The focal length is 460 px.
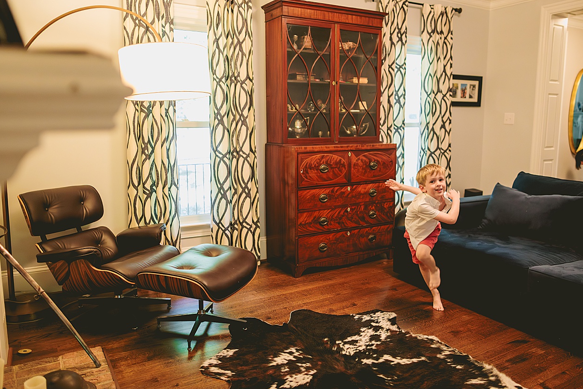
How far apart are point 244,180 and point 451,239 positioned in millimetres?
1657

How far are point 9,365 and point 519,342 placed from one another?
260 cm

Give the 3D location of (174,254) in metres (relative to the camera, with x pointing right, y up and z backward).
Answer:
(-0.76, -0.39, -3.05)

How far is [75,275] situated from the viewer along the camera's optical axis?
2.61m

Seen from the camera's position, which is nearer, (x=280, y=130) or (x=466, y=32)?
(x=280, y=130)

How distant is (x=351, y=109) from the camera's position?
3.91 meters

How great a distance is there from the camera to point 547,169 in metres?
4.88

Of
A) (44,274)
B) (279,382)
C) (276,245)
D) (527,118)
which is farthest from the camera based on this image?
(527,118)

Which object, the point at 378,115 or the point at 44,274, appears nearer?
the point at 44,274

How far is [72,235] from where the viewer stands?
9.52 feet

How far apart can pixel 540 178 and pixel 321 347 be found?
2.20 meters

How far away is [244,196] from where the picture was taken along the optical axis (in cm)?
378

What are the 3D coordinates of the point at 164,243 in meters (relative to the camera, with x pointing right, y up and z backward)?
(-0.96, -0.37, -3.52)

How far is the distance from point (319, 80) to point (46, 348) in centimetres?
264

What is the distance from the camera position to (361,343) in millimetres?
2487

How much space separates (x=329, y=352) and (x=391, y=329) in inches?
18.1

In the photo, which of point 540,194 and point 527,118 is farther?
point 527,118

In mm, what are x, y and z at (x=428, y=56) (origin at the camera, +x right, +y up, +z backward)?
(1369, 1381, -4603)

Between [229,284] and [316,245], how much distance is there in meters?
1.26

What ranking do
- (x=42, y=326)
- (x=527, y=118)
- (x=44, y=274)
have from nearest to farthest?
1. (x=42, y=326)
2. (x=44, y=274)
3. (x=527, y=118)

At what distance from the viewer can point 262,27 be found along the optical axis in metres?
3.78

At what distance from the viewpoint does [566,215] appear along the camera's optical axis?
302cm

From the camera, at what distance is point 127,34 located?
10.5 ft
